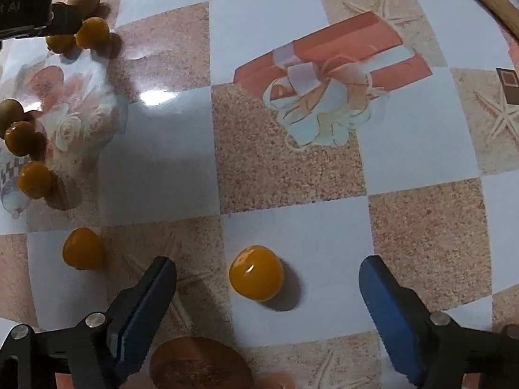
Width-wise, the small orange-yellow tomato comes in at 22 millimeters.
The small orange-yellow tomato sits 107 millimeters from the camera.
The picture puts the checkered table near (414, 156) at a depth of 126 millimeters.
